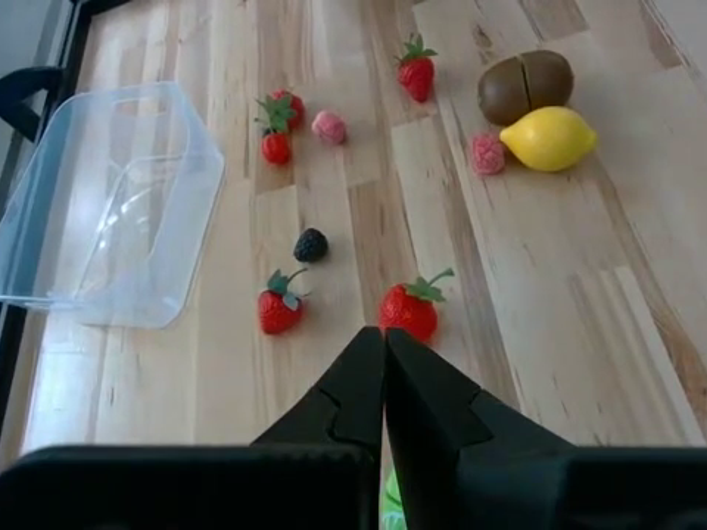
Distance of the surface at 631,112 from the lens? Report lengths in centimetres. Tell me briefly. Roughly 33.9 centimetres from the viewpoint.
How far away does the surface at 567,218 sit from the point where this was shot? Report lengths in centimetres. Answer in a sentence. The depth is 31.8 centimetres.
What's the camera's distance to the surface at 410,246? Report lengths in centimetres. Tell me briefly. About 34.3 centimetres from the camera.
